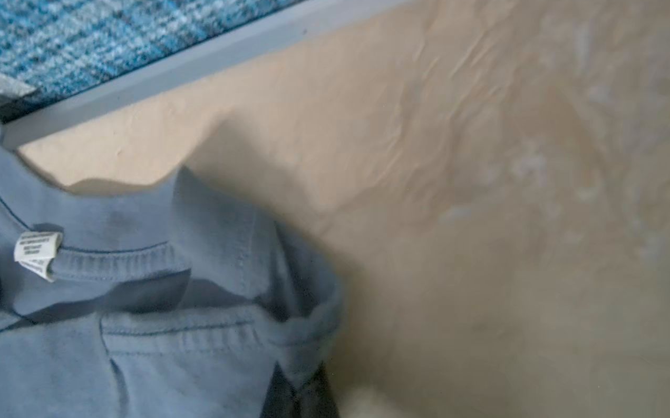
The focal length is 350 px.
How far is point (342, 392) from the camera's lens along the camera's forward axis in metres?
0.11

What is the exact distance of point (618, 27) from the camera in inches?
3.59

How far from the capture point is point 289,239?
0.368ft

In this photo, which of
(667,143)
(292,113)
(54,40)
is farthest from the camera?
(54,40)

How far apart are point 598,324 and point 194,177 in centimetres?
11.8

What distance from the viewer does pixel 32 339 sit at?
13.3cm

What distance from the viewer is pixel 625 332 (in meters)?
0.09

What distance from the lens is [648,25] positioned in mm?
90

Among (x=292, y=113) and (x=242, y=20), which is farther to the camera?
(x=242, y=20)

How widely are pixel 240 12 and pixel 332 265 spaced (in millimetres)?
107

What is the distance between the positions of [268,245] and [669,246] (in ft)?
0.32

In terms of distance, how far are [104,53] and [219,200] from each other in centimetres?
10.4

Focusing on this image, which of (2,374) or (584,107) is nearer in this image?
(584,107)

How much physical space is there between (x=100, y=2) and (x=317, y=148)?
105mm

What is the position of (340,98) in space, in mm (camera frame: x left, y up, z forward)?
(-1, 33, 111)

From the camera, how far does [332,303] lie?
0.337ft

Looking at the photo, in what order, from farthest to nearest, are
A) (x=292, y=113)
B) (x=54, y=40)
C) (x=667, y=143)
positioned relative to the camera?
(x=54, y=40)
(x=292, y=113)
(x=667, y=143)

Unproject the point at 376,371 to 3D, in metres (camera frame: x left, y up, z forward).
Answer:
(-0.011, -0.042, 0.106)

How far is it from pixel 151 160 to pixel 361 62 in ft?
0.29

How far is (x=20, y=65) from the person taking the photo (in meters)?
0.15

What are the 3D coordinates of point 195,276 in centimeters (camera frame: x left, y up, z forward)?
(4.7, -2.1, 11.7)

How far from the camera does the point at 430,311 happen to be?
0.10 metres

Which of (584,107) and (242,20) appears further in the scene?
(242,20)
